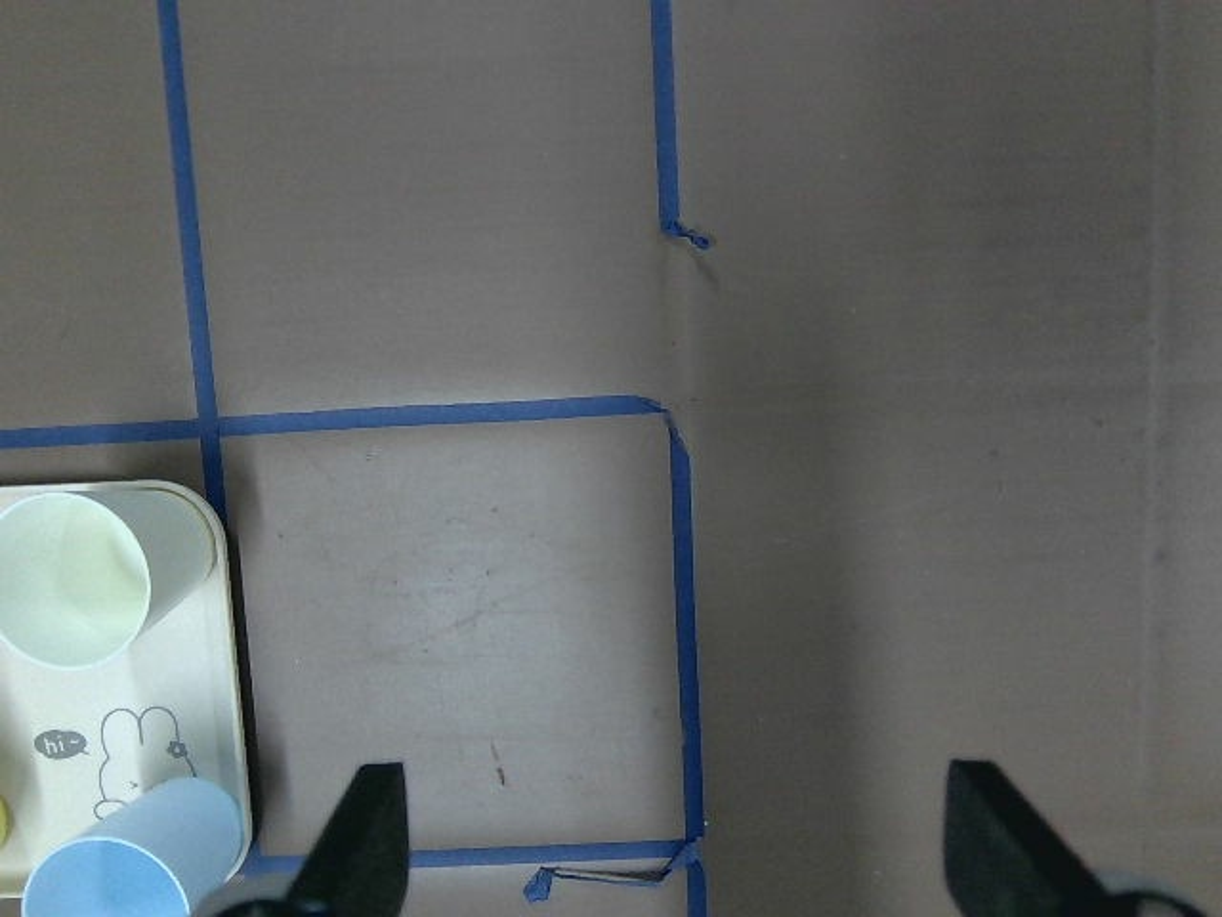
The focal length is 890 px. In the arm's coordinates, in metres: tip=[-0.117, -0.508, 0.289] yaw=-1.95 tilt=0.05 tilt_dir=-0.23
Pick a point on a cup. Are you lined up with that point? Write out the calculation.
Cup: at (100, 562)
Going straight down, the gripper lands at: (649, 536)
Gap right in the picture ≈ -0.286 m
Gap up in the picture ≈ -0.009 m
Picture right, in the arm's axes = (cos(yaw), sin(yaw)) = (cos(-1.95), sin(-1.95)) = (-0.370, -0.929)
Picture up, in the arm's axes = (-sin(yaw), cos(yaw)) = (0.929, -0.370)
Move = gap right × picture right + gap up × picture up = -0.286 × (-0.370, -0.929) + (-0.009) × (0.929, -0.370) = (0.097, 0.269) m
Goal = tip + move = (-0.117, -0.508) + (0.097, 0.269) = (-0.020, -0.239) m
Distance to move = √(0.097² + 0.269²) = 0.286 m
Lined up (within 0.02 m)? 0.286 ≥ 0.02, so no
